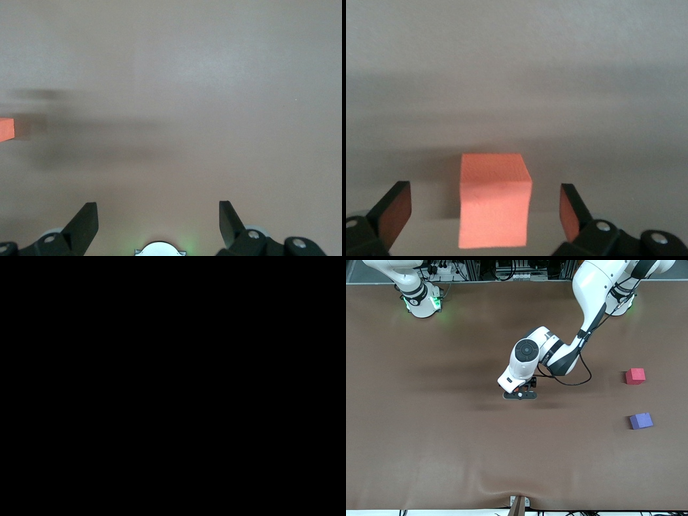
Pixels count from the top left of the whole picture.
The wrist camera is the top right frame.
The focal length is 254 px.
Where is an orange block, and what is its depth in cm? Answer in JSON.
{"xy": [494, 200], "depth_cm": 20.4}
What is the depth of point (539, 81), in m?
0.247
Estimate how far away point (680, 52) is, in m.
0.255
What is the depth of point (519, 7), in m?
0.232
